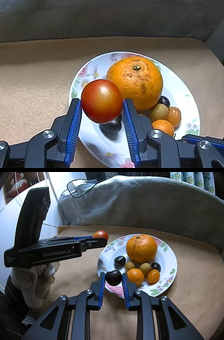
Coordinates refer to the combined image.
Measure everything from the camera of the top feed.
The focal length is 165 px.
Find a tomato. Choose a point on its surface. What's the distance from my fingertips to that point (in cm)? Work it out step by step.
Where the fingertips would meet: at (101, 103), depth ≈ 13.1 cm
Tomato: at (101, 101), depth ≈ 11.0 cm
Forward = object depth - fingertip depth = 11.0 - 13.1 = -2.1 cm
Right of the fingertips ≈ 0.0 cm
Down from the fingertips ≈ -0.7 cm
Distance = sqrt(forward^2 + right^2 + down^2) = sqrt((-2.1)^2 + 0.0^2 + (-0.7)^2) = 2.2 cm
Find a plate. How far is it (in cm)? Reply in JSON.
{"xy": [177, 94], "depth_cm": 23.0}
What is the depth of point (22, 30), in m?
0.20
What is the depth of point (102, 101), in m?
0.11
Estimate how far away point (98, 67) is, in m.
0.22
